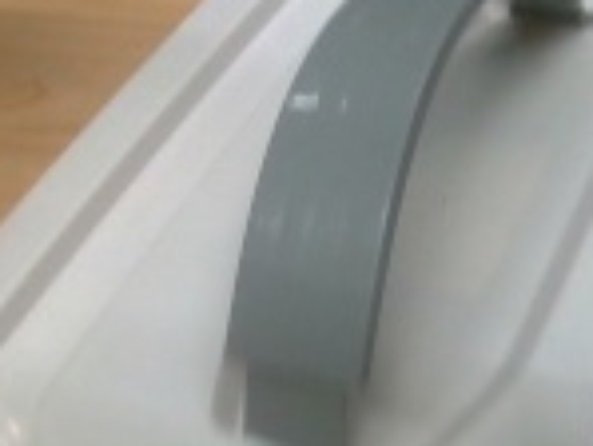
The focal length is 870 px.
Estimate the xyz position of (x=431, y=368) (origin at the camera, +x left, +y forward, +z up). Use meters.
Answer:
(-0.024, 0.156, -0.026)

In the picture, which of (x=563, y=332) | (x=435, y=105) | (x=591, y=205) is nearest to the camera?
(x=563, y=332)

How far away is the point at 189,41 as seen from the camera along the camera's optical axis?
0.24m

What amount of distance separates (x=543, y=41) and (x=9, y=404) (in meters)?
0.15

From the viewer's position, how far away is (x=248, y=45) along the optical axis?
235mm

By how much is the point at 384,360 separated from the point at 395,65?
0.171 feet

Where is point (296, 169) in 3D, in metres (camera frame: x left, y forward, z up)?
(0.000, 0.139, 0.008)

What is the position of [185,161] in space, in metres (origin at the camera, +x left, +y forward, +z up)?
(0.027, 0.205, 0.014)

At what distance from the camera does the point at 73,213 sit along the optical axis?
0.650 feet

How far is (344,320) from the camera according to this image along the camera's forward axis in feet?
0.43

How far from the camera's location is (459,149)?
0.637 feet

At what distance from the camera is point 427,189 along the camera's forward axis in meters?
0.19

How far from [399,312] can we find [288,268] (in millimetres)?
38

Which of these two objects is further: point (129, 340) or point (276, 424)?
point (129, 340)

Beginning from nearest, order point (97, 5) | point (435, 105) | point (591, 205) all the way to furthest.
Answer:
point (591, 205)
point (435, 105)
point (97, 5)

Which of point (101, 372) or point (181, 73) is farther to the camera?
point (181, 73)

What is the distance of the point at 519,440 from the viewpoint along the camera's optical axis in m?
0.14

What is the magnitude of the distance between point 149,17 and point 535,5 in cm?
10.4

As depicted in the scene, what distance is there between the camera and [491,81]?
8.21 inches

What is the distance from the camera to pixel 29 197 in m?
0.20

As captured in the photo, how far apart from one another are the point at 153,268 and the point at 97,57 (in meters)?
0.09

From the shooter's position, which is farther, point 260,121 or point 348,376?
point 260,121

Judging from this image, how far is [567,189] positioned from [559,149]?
0.040 ft
